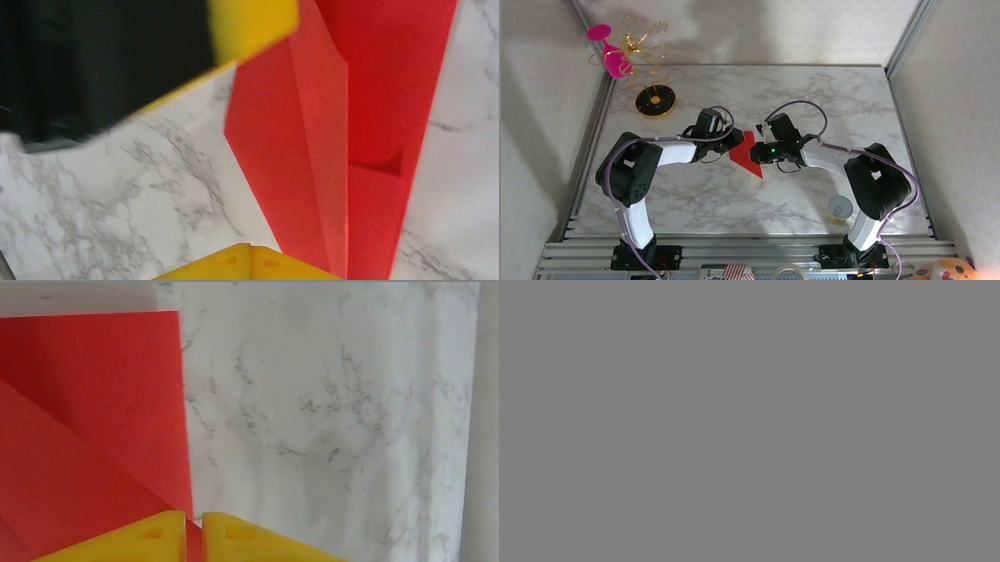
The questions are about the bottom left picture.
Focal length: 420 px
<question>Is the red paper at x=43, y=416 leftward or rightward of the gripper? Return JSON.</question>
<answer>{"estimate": "left"}</answer>
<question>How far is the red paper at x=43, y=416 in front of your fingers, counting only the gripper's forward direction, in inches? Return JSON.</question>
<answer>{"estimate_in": 0.7}</answer>
